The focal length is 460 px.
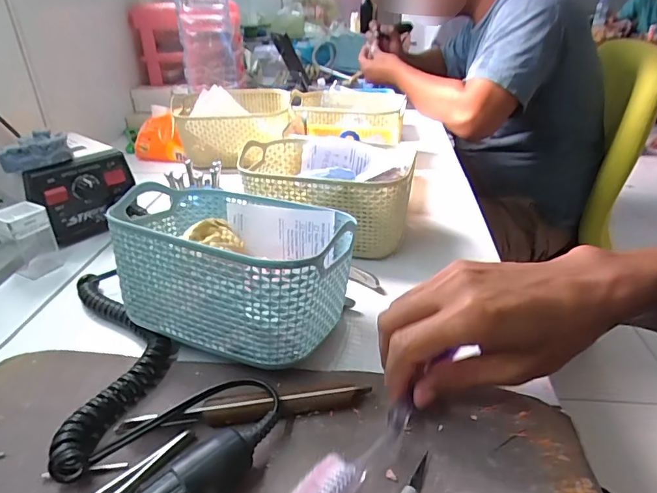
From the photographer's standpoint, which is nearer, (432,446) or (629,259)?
(432,446)

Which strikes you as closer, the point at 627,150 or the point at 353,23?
the point at 627,150

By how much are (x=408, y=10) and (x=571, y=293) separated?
3.349 ft

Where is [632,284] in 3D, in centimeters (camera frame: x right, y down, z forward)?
(18.4, 2.3, 27.9)

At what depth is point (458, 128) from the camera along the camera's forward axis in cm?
86.9

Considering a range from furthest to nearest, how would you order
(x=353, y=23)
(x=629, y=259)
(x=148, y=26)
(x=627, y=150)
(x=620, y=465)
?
(x=353, y=23), (x=620, y=465), (x=627, y=150), (x=148, y=26), (x=629, y=259)

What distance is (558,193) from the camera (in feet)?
3.382

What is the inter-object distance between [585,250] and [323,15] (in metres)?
1.966

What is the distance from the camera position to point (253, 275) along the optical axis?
26.7cm

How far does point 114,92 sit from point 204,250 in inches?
30.55

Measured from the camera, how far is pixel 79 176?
1.521 ft

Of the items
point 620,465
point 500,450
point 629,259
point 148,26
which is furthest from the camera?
point 620,465

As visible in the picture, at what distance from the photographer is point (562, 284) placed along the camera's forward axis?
264 mm

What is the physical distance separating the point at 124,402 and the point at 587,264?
0.992 ft

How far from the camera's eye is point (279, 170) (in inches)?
20.74

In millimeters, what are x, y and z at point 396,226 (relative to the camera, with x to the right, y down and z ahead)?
(63, -19, 429)

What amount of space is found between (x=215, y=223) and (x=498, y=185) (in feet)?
2.737

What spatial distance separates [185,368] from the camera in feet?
1.064

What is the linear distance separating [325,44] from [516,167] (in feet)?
2.348

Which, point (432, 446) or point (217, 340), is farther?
point (217, 340)

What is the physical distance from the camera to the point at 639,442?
1.177m

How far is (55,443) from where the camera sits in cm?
25.2

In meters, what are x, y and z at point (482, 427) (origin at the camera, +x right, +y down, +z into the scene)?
(0.091, 0.108, 0.275)
